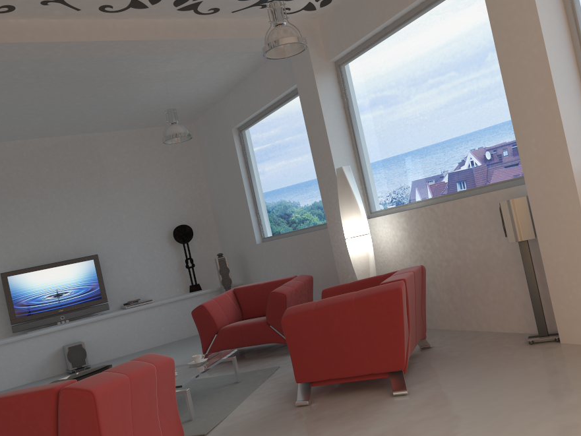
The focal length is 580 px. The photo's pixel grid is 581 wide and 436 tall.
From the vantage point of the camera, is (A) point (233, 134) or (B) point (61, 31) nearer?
(B) point (61, 31)

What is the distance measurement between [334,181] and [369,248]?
96 cm

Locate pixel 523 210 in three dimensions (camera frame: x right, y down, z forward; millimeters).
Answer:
(1746, -54, 4353)

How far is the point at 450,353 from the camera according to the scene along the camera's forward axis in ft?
15.3

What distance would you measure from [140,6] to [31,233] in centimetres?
486

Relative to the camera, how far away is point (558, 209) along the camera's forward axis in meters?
4.08

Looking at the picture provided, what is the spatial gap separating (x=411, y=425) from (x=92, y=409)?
1.72 meters

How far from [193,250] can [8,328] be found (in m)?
3.04

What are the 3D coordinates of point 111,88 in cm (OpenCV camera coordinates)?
(-225, -163, 743)

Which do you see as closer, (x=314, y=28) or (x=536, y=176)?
(x=536, y=176)

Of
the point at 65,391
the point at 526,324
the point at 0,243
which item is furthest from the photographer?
the point at 0,243

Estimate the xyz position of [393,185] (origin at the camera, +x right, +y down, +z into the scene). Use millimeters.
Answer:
(1078, -338, 6111)

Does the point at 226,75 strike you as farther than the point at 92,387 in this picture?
Yes

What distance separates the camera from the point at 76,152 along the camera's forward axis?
934 cm

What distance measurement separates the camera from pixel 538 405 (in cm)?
315

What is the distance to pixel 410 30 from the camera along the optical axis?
5515mm

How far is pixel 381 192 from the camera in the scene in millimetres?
6301

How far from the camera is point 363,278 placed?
233 inches

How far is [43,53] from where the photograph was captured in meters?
5.40

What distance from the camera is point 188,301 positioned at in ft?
30.3

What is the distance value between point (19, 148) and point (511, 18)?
7435 millimetres

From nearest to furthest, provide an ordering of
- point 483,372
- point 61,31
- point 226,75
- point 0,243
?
point 483,372, point 61,31, point 226,75, point 0,243

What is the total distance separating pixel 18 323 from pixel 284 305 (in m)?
4.77
